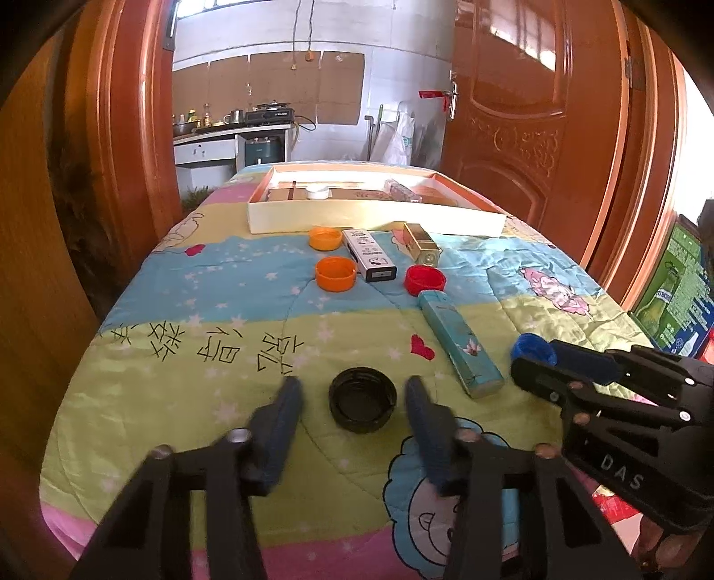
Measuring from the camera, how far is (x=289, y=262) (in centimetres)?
21.6

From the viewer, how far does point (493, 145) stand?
0.721 m

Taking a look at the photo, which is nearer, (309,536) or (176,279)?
(309,536)

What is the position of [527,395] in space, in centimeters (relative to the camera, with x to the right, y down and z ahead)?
(9.8, 4.7, 12.9)

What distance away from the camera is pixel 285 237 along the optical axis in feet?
0.834

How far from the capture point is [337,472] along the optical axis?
9.8cm

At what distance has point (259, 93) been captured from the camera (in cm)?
150.4

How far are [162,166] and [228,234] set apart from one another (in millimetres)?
132

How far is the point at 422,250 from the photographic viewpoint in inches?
8.72

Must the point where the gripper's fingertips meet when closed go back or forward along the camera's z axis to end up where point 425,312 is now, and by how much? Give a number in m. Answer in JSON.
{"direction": "forward", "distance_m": 0.046}

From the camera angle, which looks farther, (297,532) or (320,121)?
(320,121)

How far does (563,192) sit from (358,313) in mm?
695

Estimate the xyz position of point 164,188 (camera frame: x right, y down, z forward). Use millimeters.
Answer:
(-225, -147, 242)

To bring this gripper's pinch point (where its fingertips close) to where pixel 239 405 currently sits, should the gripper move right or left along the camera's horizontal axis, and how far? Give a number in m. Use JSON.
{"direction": "left", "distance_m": 0.054}

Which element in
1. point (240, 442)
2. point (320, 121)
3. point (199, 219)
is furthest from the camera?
point (320, 121)

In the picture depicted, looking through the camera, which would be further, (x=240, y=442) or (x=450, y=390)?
(x=450, y=390)

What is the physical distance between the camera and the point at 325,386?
0.131m

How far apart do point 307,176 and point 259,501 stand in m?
0.465

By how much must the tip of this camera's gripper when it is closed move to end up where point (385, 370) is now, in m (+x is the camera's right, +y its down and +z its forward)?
(0.017, -0.004, 0.012)

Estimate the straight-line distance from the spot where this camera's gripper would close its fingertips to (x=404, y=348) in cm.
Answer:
4.1

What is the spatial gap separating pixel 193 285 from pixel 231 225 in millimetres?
118

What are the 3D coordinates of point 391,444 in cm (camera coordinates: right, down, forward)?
(1.6, 5.8, 11.0)

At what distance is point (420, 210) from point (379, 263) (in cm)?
10.7

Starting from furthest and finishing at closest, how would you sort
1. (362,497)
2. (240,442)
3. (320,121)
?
(320,121) → (362,497) → (240,442)

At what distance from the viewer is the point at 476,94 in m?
0.711

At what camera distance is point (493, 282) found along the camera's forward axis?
219mm

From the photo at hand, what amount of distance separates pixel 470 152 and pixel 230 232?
38.83 inches
